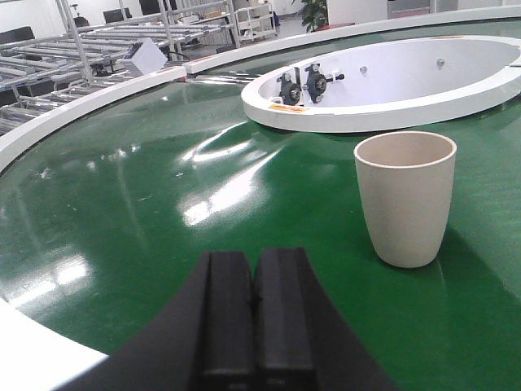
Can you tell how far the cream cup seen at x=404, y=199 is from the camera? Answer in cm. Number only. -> 30.7
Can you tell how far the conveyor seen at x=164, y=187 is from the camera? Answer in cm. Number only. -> 59.2
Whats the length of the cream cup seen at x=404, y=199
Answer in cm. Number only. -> 11.8
